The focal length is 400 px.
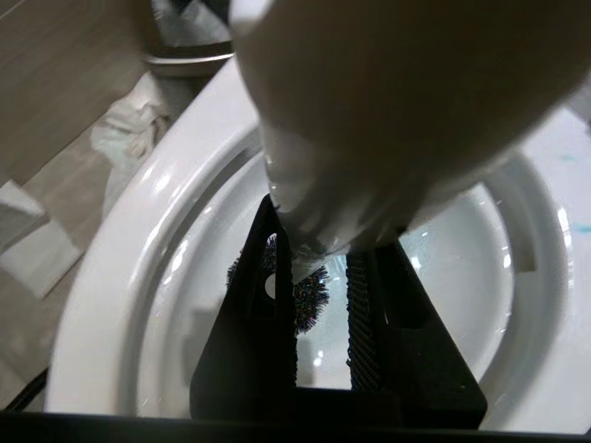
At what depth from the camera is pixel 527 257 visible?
14.17 inches

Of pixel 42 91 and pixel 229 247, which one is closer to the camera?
pixel 229 247

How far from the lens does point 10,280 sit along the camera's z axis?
671 mm

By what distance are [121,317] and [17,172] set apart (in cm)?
57.9

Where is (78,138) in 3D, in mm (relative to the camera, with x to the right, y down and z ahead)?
(-412, -157, 737)

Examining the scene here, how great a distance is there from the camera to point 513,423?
29.1 cm

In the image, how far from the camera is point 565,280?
12.41 inches

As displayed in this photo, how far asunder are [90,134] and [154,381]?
57.4 centimetres

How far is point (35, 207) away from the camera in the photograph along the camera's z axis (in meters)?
0.69

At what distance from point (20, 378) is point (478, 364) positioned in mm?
683

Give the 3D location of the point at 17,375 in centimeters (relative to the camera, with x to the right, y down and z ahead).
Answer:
(-45.7, 25.3, 63.3)

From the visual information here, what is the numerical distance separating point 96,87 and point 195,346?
531 mm

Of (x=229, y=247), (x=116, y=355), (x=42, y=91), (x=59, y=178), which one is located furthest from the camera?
(x=59, y=178)

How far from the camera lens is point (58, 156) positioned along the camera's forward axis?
731 millimetres

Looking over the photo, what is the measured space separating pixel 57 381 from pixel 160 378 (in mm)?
91

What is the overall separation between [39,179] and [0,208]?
18.7 centimetres

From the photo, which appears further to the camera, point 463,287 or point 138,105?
point 138,105

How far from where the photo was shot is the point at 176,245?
33.6 centimetres

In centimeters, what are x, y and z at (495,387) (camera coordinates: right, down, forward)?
(16.2, 13.5, 33.1)

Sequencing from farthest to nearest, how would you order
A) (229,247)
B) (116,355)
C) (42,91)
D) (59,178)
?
(59,178)
(42,91)
(229,247)
(116,355)

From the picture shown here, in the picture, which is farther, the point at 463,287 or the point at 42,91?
the point at 42,91

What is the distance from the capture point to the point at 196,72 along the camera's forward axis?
0.47 meters

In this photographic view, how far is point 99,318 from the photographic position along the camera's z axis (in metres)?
0.27
